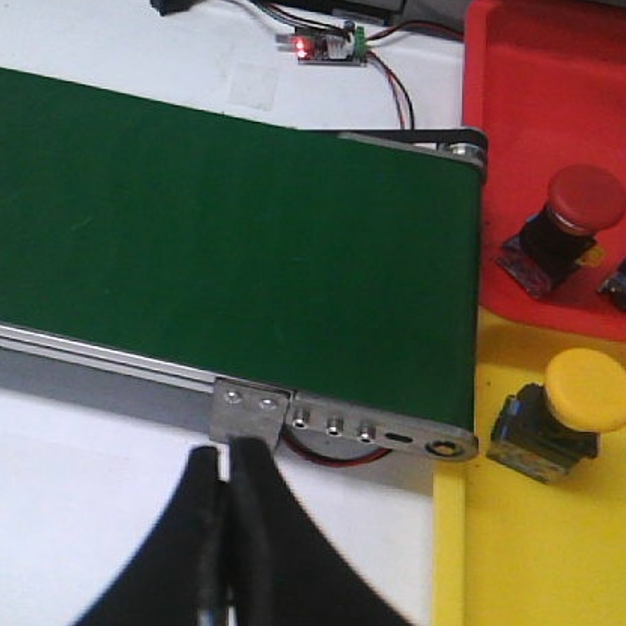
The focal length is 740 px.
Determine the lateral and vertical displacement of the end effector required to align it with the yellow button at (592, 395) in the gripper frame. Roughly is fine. You'd move 15 centimeters to the right and 8 centimeters down.
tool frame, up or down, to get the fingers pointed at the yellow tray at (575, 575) In the tool frame, pointing straight at the yellow tray at (575, 575) requires the gripper to move down.
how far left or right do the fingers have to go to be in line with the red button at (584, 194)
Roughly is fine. Should be 17 centimeters to the right.
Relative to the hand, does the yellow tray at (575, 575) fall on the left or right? It's right for the yellow tray at (575, 575).
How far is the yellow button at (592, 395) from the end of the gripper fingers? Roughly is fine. 25 centimeters, roughly.
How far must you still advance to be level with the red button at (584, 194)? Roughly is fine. That'd be 26 centimeters.
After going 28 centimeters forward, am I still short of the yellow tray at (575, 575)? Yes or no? no
